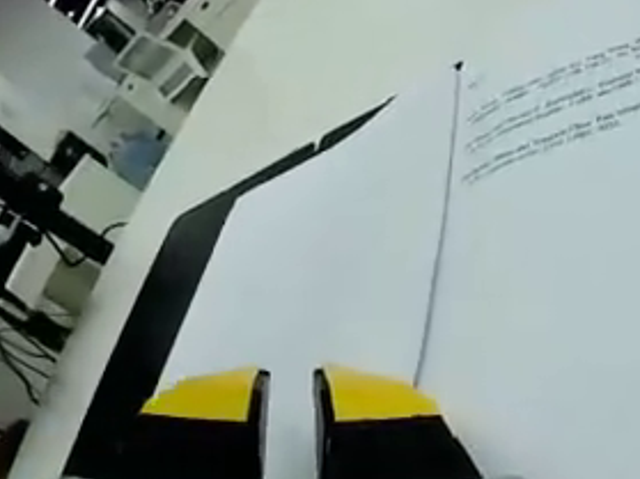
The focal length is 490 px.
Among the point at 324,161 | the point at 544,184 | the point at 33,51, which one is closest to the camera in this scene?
the point at 544,184

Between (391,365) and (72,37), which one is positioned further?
(72,37)

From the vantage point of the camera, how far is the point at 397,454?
8.2 centimetres

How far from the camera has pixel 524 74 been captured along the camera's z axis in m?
0.162

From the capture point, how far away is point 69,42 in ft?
12.805

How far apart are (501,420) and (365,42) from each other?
10.78 inches

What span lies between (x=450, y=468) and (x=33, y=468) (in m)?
0.417

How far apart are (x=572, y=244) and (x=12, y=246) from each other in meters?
0.505

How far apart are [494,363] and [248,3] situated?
8.545 feet

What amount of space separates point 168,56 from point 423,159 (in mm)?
3076

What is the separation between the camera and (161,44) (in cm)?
279.9

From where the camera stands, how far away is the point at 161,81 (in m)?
3.029

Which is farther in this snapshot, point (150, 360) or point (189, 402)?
point (150, 360)

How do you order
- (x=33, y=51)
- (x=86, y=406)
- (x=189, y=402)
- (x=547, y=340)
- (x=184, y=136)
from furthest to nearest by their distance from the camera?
(x=33, y=51) → (x=184, y=136) → (x=86, y=406) → (x=547, y=340) → (x=189, y=402)

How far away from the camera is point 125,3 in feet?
14.728

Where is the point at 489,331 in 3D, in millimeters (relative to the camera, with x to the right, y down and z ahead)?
(45, 25, 122)

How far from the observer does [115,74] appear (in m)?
3.228

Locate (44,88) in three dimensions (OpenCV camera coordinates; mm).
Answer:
(-2462, -1291, 3684)

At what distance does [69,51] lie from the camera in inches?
152.85

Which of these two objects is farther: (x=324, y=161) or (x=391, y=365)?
(x=324, y=161)

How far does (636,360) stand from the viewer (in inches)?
3.38

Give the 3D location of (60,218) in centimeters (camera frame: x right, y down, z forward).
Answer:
(-32.4, -1.7, 55.0)

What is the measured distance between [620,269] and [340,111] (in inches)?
8.30
